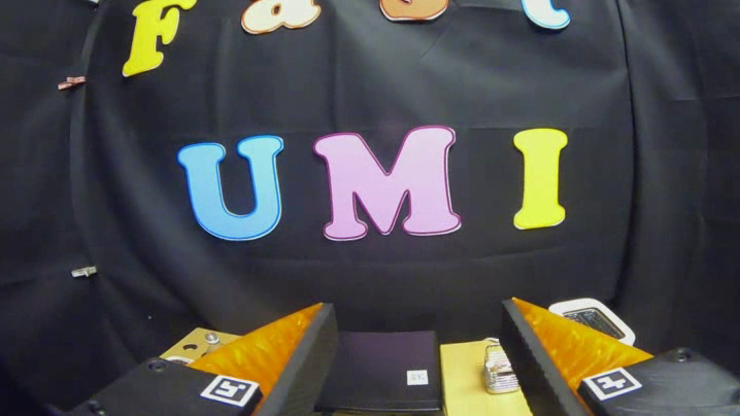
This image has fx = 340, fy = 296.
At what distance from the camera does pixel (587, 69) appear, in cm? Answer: about 79.8 centimeters
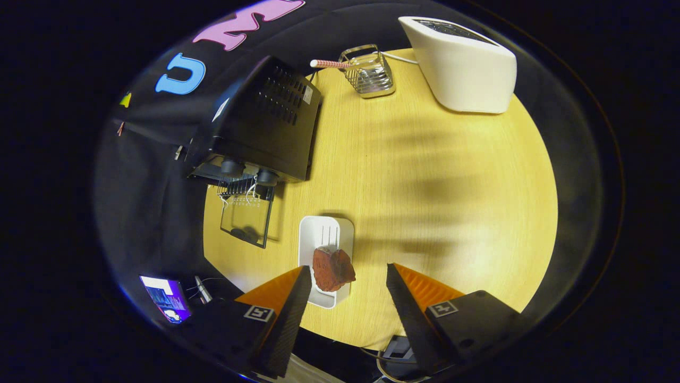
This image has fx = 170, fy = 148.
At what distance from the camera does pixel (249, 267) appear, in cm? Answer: about 40.8 centimeters
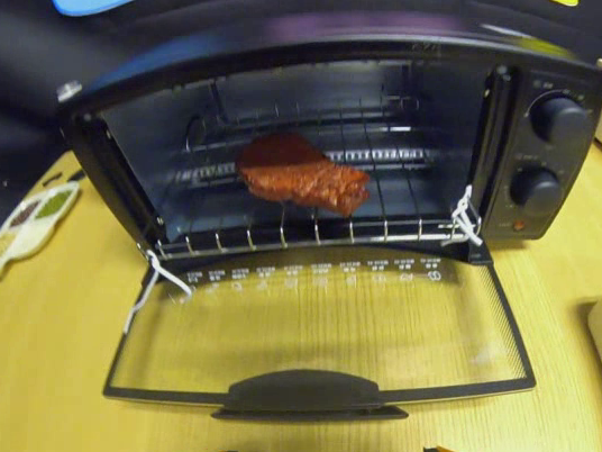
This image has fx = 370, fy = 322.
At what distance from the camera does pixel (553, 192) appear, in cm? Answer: about 20.8 centimeters
